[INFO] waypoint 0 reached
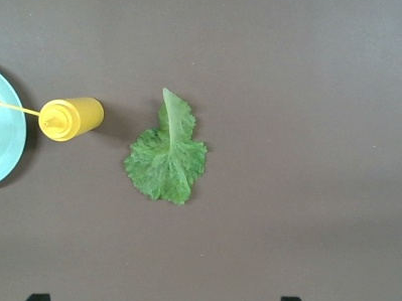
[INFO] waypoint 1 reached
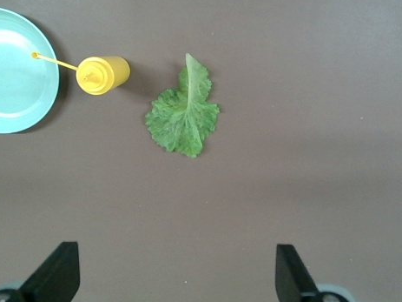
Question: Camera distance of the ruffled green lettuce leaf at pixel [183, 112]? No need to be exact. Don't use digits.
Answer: Fifty-six centimetres.

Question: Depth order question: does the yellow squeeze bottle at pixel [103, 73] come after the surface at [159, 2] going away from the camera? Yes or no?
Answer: No.

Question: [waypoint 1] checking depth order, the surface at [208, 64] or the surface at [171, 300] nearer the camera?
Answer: The surface at [208, 64].

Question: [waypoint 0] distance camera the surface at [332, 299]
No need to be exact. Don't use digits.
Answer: Sixty-three centimetres.

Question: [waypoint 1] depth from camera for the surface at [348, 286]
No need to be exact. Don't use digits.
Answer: Sixty-eight centimetres.

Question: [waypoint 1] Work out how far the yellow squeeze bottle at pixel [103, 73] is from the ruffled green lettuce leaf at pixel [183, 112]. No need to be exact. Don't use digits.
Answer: Eighteen centimetres.

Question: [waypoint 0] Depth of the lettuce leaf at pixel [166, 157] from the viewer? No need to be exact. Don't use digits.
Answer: Fifty-eight centimetres.

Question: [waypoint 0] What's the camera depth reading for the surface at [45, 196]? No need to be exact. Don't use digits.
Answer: Sixty centimetres.

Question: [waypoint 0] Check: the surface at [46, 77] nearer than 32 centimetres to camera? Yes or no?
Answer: No.

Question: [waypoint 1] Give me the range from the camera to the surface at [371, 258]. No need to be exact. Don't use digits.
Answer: Sixty-seven centimetres.

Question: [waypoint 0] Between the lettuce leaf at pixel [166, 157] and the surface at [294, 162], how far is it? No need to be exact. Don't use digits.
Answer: Twenty centimetres.

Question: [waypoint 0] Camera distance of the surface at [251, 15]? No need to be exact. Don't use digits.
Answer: Fifty-seven centimetres.

